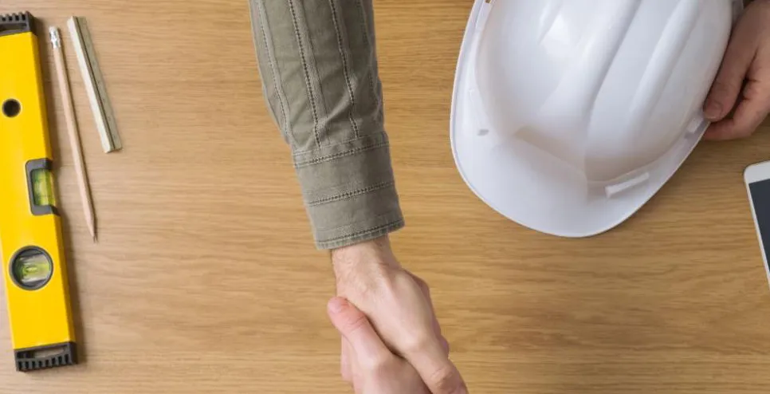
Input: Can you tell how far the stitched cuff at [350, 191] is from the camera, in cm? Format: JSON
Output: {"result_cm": 63.6}
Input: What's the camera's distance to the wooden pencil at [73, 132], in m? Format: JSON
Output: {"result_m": 0.815}
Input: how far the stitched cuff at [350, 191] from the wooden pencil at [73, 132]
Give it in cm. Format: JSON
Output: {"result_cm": 31.4}
